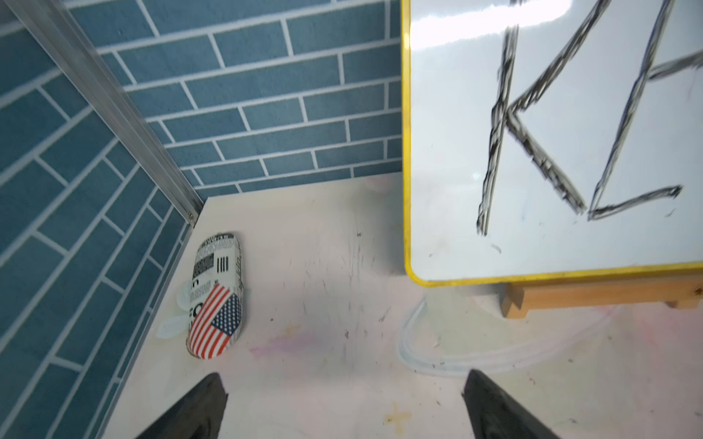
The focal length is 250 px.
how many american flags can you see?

one

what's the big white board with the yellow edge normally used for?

writing

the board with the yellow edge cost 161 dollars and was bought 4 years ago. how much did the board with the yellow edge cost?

it cost 161 dollars.

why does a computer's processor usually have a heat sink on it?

it draws heat away from the processor so it doesn't overheat.

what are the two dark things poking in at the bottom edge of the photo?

the gripper's fingers

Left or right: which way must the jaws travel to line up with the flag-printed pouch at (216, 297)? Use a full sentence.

Relative to the gripper, the flag-printed pouch at (216, 297) is on the left.

